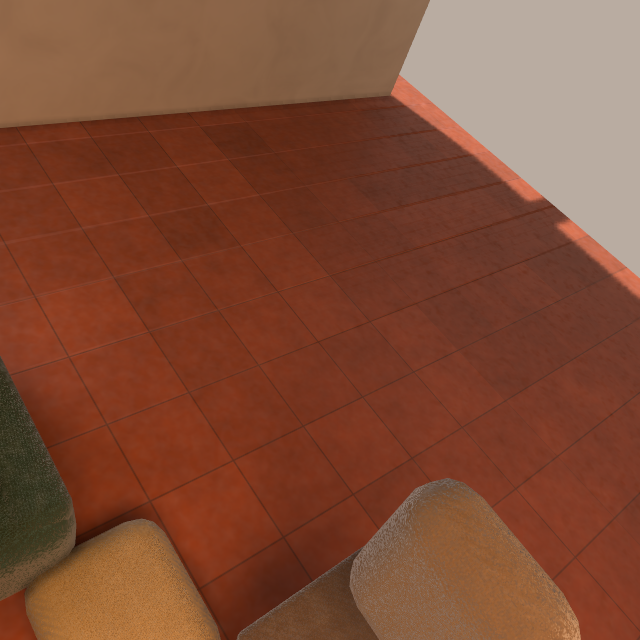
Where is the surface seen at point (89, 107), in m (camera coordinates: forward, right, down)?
(3.568, -1.349, -1.244)

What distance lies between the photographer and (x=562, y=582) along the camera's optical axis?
2516 mm

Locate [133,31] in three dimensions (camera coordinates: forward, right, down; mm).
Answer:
(3391, -1038, -1605)

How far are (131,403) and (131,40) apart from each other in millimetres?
2158

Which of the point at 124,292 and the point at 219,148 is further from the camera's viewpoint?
the point at 219,148

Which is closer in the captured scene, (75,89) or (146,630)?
(146,630)

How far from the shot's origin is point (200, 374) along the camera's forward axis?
2.654m

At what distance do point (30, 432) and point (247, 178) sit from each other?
2.297 metres

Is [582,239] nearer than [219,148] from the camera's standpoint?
No

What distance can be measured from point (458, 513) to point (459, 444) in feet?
6.035

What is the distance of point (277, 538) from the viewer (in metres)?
2.266

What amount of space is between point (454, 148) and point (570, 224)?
108.0 centimetres

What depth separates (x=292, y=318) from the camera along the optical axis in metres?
3.053

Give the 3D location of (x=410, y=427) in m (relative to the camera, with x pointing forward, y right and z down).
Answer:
(2.818, 0.418, 0.497)

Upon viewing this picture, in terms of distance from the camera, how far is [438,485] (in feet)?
3.669

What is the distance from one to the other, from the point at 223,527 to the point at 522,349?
2021mm

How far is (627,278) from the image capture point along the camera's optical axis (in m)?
4.348

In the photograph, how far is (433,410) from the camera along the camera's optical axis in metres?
2.932

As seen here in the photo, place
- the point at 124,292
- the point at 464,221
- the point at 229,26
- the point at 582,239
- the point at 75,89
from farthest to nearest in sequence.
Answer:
the point at 582,239 > the point at 464,221 > the point at 229,26 > the point at 75,89 > the point at 124,292

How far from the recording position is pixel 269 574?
216.9 cm

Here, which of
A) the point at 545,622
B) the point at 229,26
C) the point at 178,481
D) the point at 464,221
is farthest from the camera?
the point at 464,221

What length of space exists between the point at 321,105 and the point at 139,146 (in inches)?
64.30

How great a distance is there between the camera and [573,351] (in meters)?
3.583
